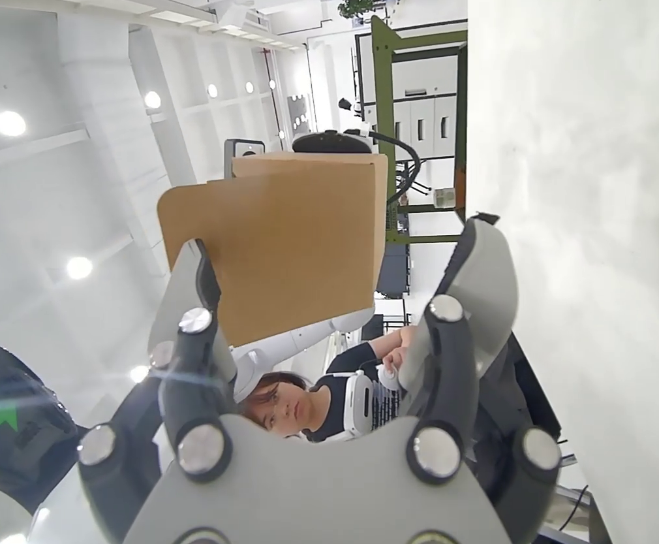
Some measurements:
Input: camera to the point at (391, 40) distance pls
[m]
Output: ~0.713 metres
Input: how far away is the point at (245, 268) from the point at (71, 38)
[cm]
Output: ~417.4 centimetres
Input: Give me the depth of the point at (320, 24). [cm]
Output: ~387.8 centimetres
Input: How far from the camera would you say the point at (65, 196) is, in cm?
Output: ~301.4 centimetres
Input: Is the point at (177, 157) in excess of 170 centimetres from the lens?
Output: Yes
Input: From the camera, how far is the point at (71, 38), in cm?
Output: ~263.7 centimetres
